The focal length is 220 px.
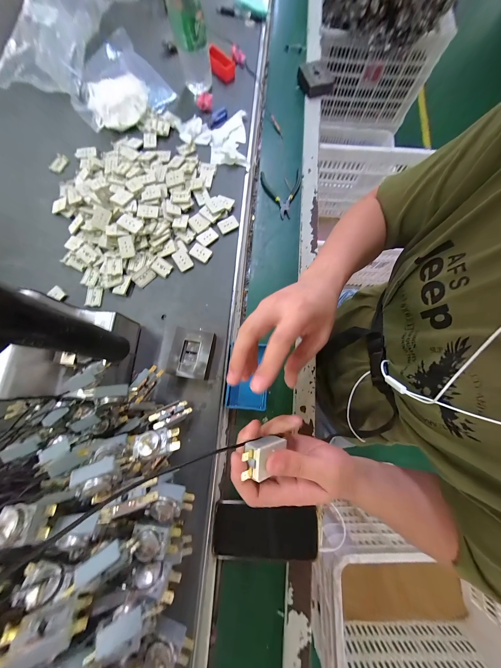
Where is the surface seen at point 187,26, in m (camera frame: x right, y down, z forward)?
(-0.113, -0.549, 0.393)

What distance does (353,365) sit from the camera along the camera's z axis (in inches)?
15.13

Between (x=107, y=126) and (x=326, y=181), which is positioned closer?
(x=107, y=126)

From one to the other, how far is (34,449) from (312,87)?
0.895m

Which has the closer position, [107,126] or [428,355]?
[428,355]

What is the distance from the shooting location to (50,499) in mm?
222

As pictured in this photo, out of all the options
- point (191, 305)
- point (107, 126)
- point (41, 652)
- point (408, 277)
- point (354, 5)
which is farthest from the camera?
point (354, 5)

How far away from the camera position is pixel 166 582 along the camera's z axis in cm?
22.2

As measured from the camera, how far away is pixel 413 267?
0.270 meters

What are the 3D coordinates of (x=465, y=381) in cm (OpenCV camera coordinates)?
(20.4, 4.6, 20.9)

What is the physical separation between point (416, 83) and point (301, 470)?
5.790ft

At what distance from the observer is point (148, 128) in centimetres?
46.7

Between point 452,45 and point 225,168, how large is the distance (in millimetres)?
1473

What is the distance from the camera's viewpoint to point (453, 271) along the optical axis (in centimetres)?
22.7

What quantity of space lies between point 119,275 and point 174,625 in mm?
471

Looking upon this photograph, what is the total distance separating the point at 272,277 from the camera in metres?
0.468

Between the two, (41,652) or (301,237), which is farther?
(301,237)

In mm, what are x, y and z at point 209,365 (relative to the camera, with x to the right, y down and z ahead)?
(-69, 53, 370)

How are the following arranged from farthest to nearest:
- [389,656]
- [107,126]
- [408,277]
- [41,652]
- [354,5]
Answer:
[354,5], [389,656], [107,126], [408,277], [41,652]

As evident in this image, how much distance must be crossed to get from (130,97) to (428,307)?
654 mm

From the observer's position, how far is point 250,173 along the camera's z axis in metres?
0.473

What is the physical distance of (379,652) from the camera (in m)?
0.557

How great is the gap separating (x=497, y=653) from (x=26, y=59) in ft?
5.729
